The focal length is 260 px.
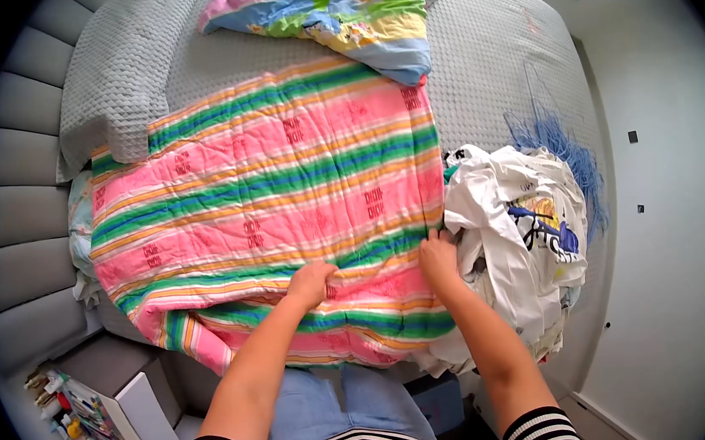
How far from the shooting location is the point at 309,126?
22.36 inches

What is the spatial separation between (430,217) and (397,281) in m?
0.167

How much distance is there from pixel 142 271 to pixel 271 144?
1.549ft

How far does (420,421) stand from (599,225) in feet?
3.195

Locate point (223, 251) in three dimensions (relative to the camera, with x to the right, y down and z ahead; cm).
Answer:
(-31.5, 7.2, 57.2)

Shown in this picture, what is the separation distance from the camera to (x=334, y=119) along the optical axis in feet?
1.872

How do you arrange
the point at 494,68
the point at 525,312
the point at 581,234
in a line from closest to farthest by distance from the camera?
the point at 525,312
the point at 581,234
the point at 494,68

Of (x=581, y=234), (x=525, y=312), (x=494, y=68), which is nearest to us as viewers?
(x=525, y=312)

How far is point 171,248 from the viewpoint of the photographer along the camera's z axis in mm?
541

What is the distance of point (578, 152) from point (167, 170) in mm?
1211

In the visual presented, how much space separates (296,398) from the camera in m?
0.470

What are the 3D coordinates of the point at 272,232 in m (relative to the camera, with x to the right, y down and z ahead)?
(-0.184, 0.027, 0.579)

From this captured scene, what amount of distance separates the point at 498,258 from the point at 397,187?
0.906ft

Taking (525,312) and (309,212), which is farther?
(309,212)

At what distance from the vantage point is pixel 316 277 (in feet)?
1.628

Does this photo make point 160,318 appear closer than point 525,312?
No

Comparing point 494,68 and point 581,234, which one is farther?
point 494,68

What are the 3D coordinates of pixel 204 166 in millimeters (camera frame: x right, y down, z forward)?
(-362, -135, 553)

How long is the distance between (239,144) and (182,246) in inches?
11.47

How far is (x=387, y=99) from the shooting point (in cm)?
58.4

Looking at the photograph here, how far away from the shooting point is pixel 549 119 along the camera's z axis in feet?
2.056

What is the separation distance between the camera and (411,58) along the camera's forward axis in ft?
1.689

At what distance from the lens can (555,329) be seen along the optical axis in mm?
467
